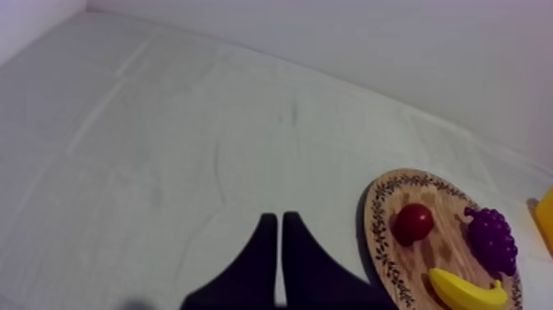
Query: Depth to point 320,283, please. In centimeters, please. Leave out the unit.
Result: 7.1
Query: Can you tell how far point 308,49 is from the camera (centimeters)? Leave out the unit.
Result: 65.9
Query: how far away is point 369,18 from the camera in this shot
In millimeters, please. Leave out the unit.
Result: 600
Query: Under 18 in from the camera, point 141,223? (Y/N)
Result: Y
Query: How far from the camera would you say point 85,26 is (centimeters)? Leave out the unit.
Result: 56.2
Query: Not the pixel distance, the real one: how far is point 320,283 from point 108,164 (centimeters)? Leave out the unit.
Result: 34.6
